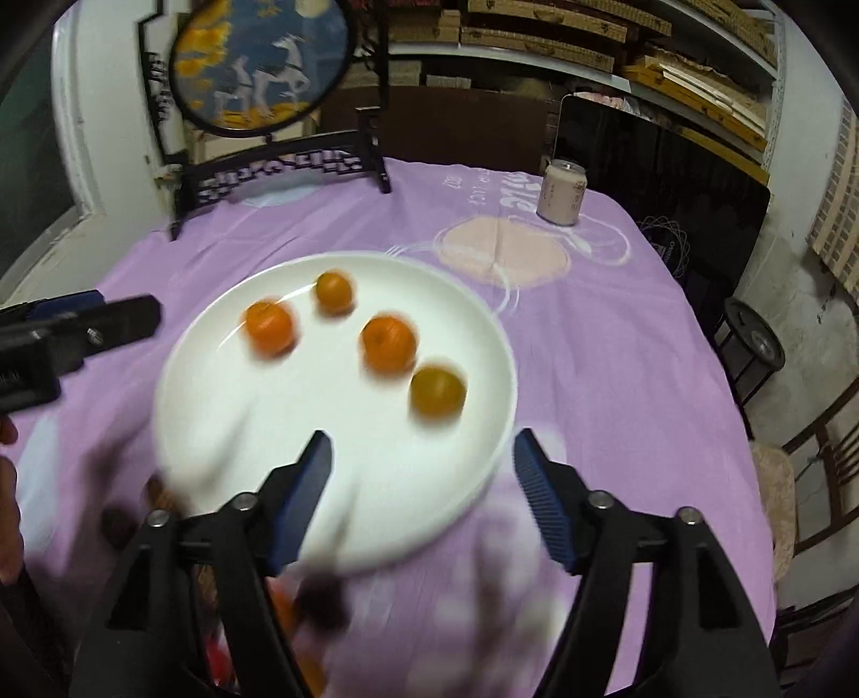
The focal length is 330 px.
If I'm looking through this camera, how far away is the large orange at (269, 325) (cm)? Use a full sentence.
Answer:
Looking through the camera, the large orange at (269, 325) is about 22.7 centimeters away.
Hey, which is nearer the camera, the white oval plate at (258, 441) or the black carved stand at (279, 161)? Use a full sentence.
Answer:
Of the white oval plate at (258, 441) and the black carved stand at (279, 161), nearest the camera position is the white oval plate.
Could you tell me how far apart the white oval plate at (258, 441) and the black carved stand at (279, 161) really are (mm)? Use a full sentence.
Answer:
In the real scene, the white oval plate at (258, 441) and the black carved stand at (279, 161) are separated by 482 millimeters, point to point.
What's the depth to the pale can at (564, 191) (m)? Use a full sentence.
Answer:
The pale can at (564, 191) lies at roughly 0.395 meters from the camera.
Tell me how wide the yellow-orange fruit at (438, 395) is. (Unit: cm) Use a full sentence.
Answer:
The real-world width of the yellow-orange fruit at (438, 395) is close to 3.4 centimeters.
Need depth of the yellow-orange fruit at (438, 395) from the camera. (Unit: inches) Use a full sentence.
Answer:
Measured from the camera, the yellow-orange fruit at (438, 395) is 7.7 inches away.
